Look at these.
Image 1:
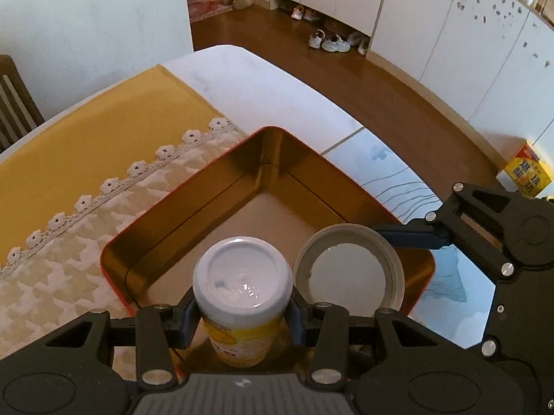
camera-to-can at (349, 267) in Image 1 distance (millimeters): 170
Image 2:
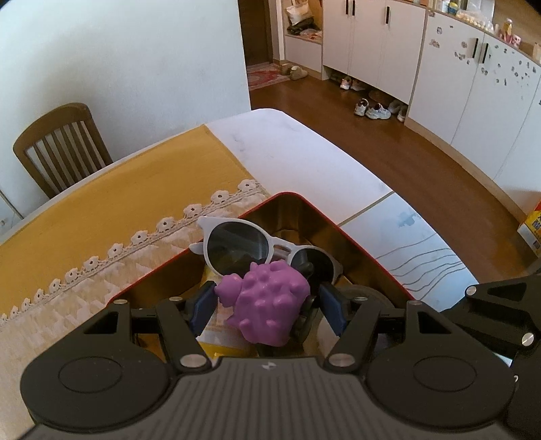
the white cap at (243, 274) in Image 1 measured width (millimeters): 43
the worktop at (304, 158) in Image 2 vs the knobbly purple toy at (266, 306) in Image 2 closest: knobbly purple toy
